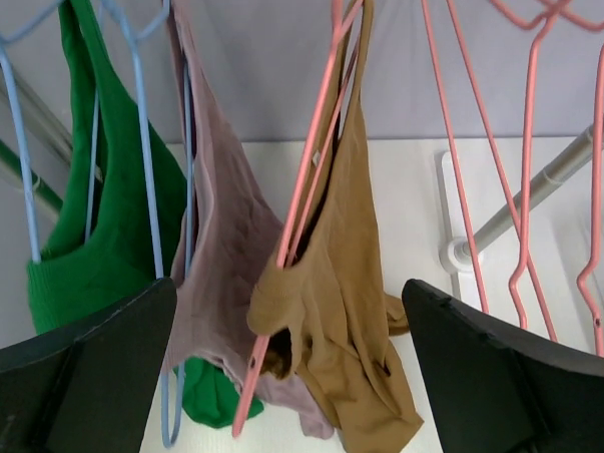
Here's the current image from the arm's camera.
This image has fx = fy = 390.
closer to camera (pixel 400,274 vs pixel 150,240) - pixel 150,240
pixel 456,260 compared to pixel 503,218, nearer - pixel 503,218
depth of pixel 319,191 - 32 centimetres
